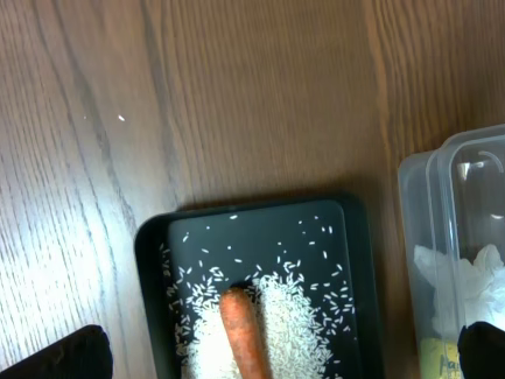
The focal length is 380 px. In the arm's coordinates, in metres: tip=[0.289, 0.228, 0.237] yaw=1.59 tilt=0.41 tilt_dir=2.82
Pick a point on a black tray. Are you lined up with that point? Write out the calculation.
Black tray: at (250, 227)
Going straight down, the gripper lands at: (241, 228)
Gap right in the picture ≈ 0.008 m
Gap up in the picture ≈ 0.000 m
Picture right, in the arm's axes = (cos(yaw), sin(yaw)) = (cos(1.59), sin(1.59)) = (-0.019, 1.000)
Picture up, in the arm's axes = (-sin(yaw), cos(yaw)) = (-1.000, -0.019)
Move = gap right · picture right + gap up · picture up = 0.008 · (-0.019, 1.000) + 0.000 · (-1.000, -0.019) = (0.000, 0.008) m
New position = tip + move = (0.289, 0.228) + (0.000, 0.008) = (0.289, 0.236) m
Distance to move = √(0.000² + 0.008²) = 0.008 m
Lined up (within 0.02 m)? 0.008 < 0.02, so yes
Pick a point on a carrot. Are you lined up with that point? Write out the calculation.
Carrot: at (237, 313)
Going straight down, the gripper lands at: (241, 228)
Gap right in the picture ≈ -0.004 m
Gap up in the picture ≈ -0.069 m
Picture right, in the arm's axes = (cos(yaw), sin(yaw)) = (cos(1.59), sin(1.59)) = (-0.019, 1.000)
Picture up, in the arm's axes = (-sin(yaw), cos(yaw)) = (-1.000, -0.019)
Move = gap right · picture right + gap up · picture up = -0.004 · (-0.019, 1.000) + (-0.069) · (-1.000, -0.019) = (0.069, -0.003) m
New position = tip + move = (0.289, 0.228) + (0.069, -0.003) = (0.358, 0.225) m
Distance to move = √(0.069² + (-0.003)²) = 0.069 m
Lined up (within 0.02 m)? 0.069 ≥ 0.02, so no
